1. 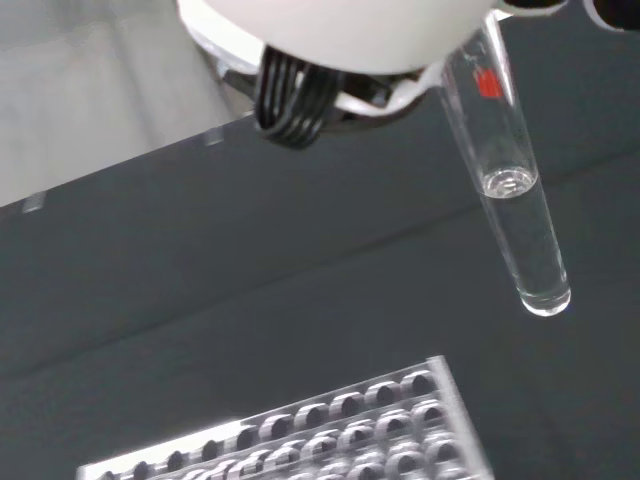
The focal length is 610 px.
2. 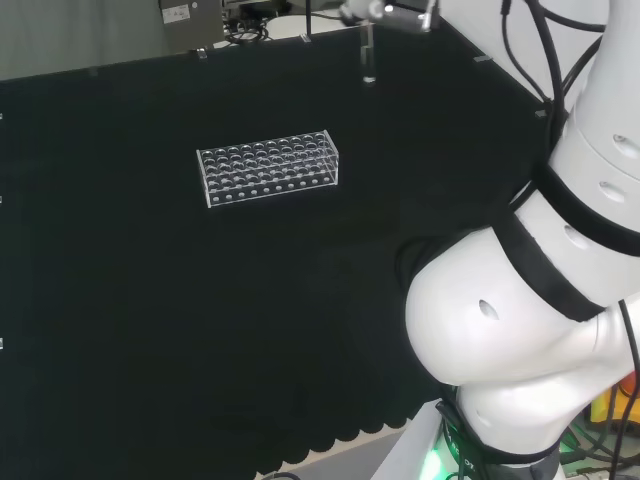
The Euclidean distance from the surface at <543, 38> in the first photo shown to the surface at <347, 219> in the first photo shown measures thirty-seven centimetres.
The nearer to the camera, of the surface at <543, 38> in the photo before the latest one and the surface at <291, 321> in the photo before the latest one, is the surface at <291, 321> in the photo before the latest one.
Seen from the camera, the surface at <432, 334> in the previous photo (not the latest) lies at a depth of forty-nine centimetres.
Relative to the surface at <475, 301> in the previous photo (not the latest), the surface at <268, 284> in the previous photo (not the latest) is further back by eight centimetres.
